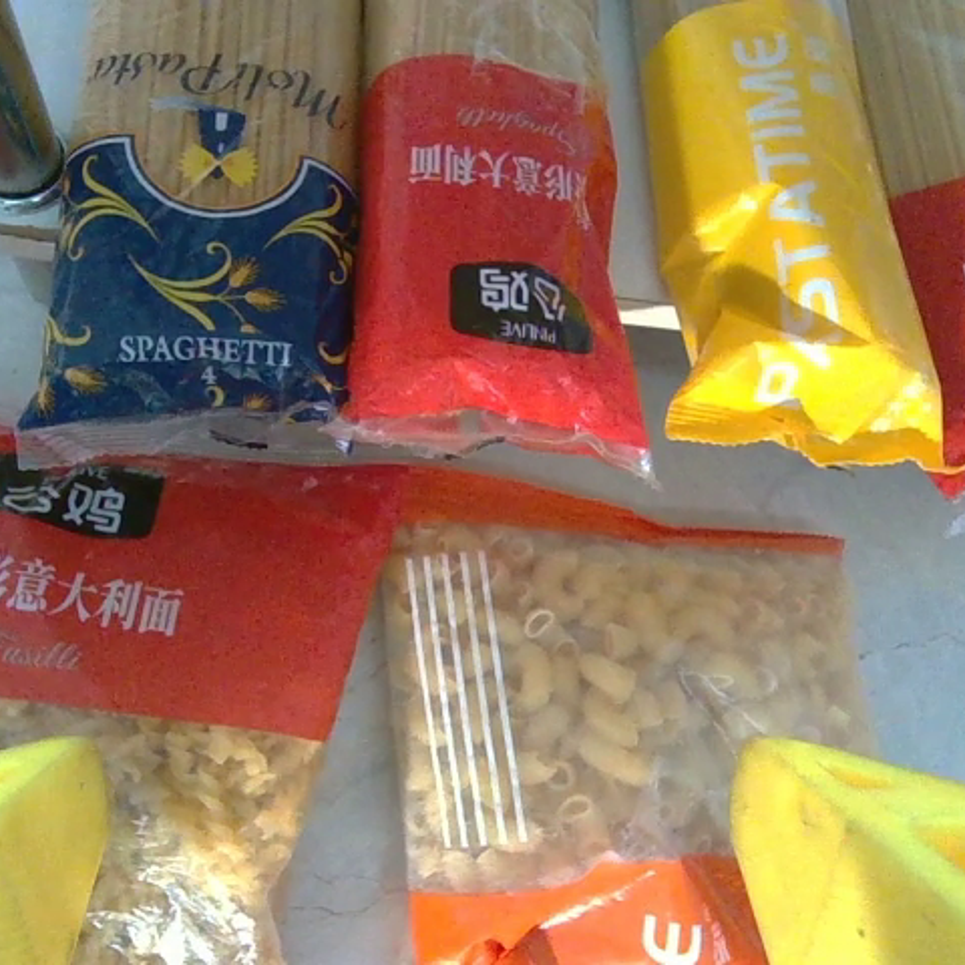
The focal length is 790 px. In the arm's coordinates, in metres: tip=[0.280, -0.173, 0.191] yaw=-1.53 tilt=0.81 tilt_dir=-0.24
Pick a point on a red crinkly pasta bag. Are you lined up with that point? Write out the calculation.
Red crinkly pasta bag: at (489, 340)
Going straight down, the gripper lands at: (285, 760)
Error right in the picture: about 0.037 m
Error up in the picture: about 0.096 m
Picture right, in the arm's axes = (cos(yaw), sin(yaw)) = (cos(-1.53), sin(-1.53)) = (0.041, -0.999)
Picture up, in the arm's axes = (-sin(yaw), cos(yaw)) = (0.999, 0.041)
Move = error right * picture right + error up * picture up = 0.037 * (0.041, -0.999) + 0.096 * (0.999, 0.041) = (0.097, -0.033) m
Goal = tip + move = (0.280, -0.173) + (0.097, -0.033) = (0.377, -0.206) m
Length of the move = sqrt(0.097^2 + (-0.033)^2) = 0.102 m
Lined up (within 0.02 m)? 0.102 >= 0.02, so no
